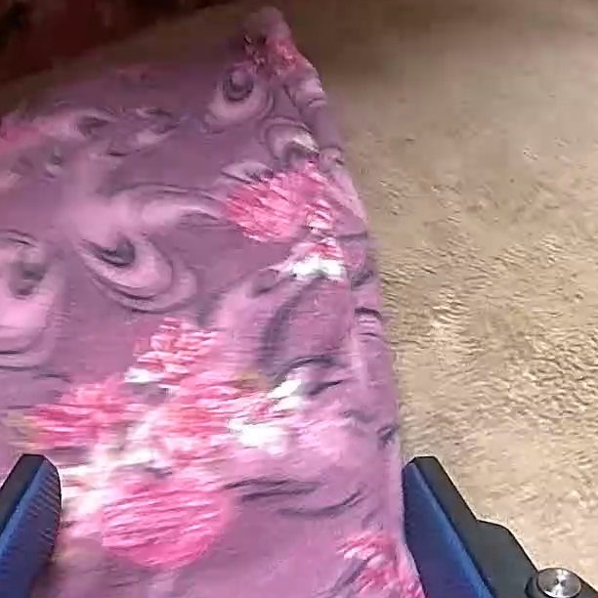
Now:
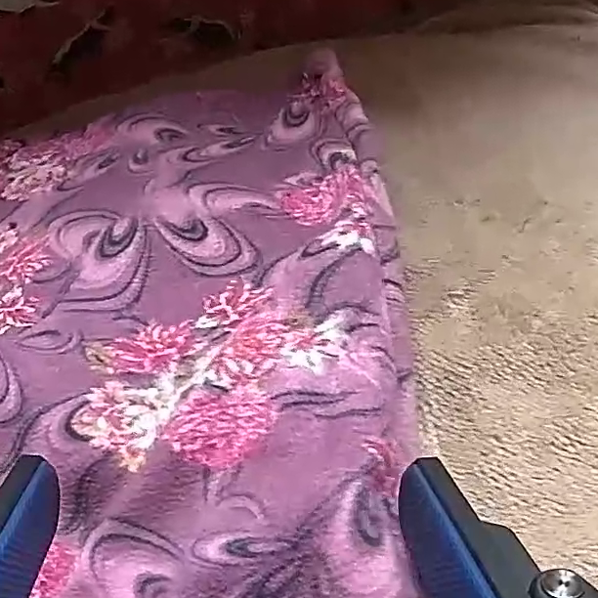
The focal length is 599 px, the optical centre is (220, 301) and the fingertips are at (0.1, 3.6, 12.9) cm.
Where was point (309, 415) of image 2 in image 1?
[270, 510]
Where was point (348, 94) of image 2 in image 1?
[299, 61]
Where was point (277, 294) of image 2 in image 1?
[223, 344]
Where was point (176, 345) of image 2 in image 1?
[105, 408]
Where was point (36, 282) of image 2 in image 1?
out of view
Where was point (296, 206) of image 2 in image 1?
[243, 212]
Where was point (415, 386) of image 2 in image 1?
[399, 440]
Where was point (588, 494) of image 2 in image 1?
out of view
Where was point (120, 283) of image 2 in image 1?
[37, 330]
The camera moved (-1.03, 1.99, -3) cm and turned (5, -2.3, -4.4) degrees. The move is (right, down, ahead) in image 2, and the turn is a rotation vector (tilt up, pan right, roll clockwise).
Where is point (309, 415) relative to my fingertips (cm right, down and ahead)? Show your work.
Same point in image 1: (270, 510)
Lens distortion: small
Without the rotation = (270, 510) rotated by (-5, 2.3, 4.4) degrees = (278, 576)
Shift in y = 576 - 415 = 161 px
Pixels from centre = 576 - 301 = 275 px
Depth = (focal length * move down - pixels from centre * move ahead) / shift = (599 * 1.99 - 275 * (-3)) / 161 = (1192.01 - (-825)) / 161 = 2017.01 / 161 = 12.5 cm
Right of the camera = (x - centre x) * depth / focal length = (309 - 220) * 12.5 / 599 = 1.9 cm
Down from the camera = (y - centre y) * depth / focal length = (415 - 301) * 12.5 / 599 = 2.4 cm
From the fingertips = (right, down, depth) - fingertips = (1.9, 2.4, 12.5) - (0.1, 3.6, 12.9) = (1.8, -1.2, -0.4) cm
Between the fingers? maybe
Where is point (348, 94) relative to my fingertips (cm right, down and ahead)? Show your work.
Same point in image 1: (299, 61)
Lens distortion: noticeable, but triangulation still works here
Without the rotation = (299, 61) rotated by (-5, 2.3, 4.4) degrees = (337, 126)
Shift in y = 126 - 94 = 32 px
Pixels from centre = 126 - 301 = -175 px
Depth = (focal length * move down - pixels from centre * move ahead) / shift = (599 * 1.99 - (-175) * (-3)) / 32 = (1192.01 - 525) / 32 = 667.01 / 32 = 20.8 cm
Right of the camera: about 4.7 cm
Down from the camera: about -7.6 cm
From the fingertips = (right, down, depth) - fingertips = (4.7, -7.6, 20.8) - (0.1, 3.6, 12.9) = (4.6, -11.2, 7.9) cm
Between the fingers? no
